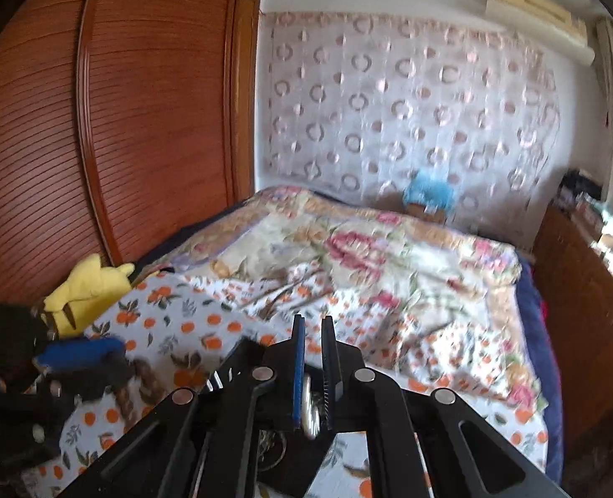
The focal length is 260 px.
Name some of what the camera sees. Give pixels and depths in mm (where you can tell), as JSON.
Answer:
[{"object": "box", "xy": [289, 474], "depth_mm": 161}, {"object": "wooden wardrobe", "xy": [105, 125]}]

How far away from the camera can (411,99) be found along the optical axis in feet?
4.844

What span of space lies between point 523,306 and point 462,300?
320mm

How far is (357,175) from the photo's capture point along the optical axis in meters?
1.943

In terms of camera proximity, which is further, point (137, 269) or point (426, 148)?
point (426, 148)

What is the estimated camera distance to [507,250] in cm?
101.0

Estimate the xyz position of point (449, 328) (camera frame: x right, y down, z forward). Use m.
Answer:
(0.416, 0.229, 0.644)

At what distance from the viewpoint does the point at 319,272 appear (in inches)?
33.65

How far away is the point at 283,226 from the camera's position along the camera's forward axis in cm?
116.8

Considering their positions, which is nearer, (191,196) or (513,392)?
(513,392)

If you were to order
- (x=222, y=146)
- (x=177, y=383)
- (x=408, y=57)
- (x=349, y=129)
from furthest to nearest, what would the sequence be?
(x=349, y=129), (x=408, y=57), (x=222, y=146), (x=177, y=383)

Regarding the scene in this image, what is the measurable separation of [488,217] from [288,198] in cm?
146.5

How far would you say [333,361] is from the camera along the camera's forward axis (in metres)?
0.083

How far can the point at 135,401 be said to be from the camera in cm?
22.0

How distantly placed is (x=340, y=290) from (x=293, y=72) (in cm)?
181.0

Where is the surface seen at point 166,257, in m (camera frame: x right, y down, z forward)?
(-0.497, 0.026, 0.818)

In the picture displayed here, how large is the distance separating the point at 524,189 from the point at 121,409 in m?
2.210

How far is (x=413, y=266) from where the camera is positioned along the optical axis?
94.8 cm
